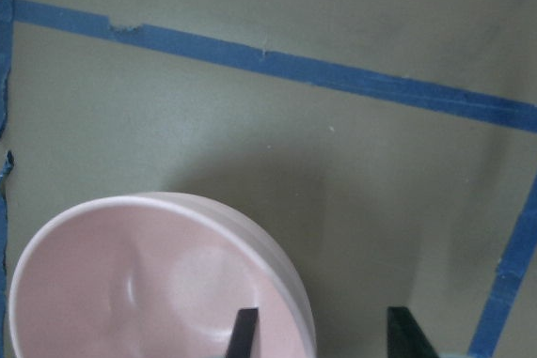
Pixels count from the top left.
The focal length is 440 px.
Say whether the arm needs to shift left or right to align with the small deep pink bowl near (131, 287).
The answer is left.
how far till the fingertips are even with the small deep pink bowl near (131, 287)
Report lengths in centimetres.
The small deep pink bowl near (131, 287): 5.8 centimetres.
